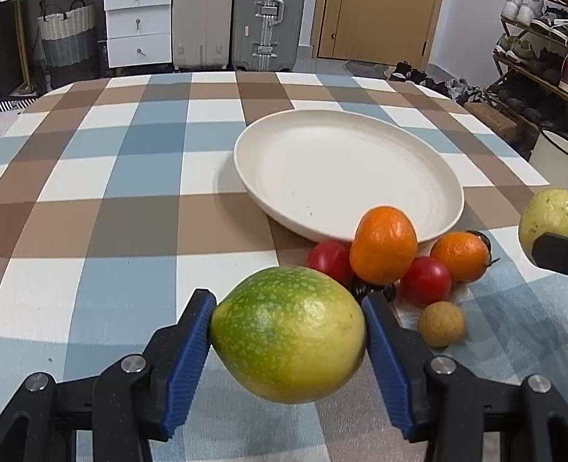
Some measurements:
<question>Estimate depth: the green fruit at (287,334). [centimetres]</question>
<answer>Roughly 9.3 cm.</answer>
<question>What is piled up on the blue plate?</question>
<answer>The plate is white rather than blue, and nothing is piled on it.</answer>
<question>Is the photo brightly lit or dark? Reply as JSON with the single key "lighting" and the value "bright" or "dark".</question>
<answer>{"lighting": "bright"}</answer>
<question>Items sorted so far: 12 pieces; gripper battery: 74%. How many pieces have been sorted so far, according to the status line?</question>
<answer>According to the status line, 12 pieces have been sorted so far.</answer>
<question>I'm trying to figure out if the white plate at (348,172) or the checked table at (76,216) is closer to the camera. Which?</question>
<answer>The checked table.</answer>
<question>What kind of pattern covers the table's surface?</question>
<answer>It has a checked pattern of blue, brown and white.</answer>
